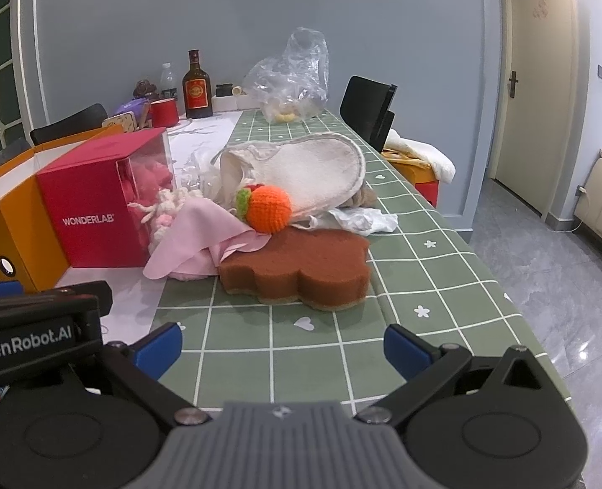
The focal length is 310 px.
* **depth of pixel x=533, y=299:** 1.39 meters
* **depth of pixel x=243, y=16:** 0.97 meters
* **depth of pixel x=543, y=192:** 2.17 meters
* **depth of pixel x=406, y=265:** 0.30 meters
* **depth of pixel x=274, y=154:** 0.36 meters
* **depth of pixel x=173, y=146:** 0.69 meters
